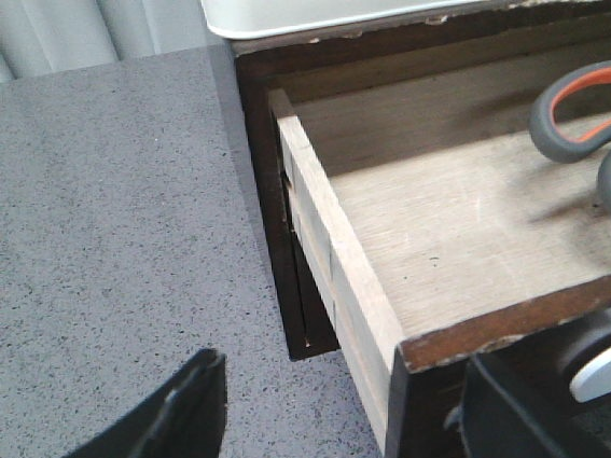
**Should a planner that only sees the right half of the picture be able to grasp the drawer at pixel x=453, y=216?
A) yes
B) no**
A

**If you swept your gaze across the photo from one side edge to the other, which edge, right or left, should you start from to reach the drawer at pixel x=453, y=216 as late as possible?
A) left
B) right**
A

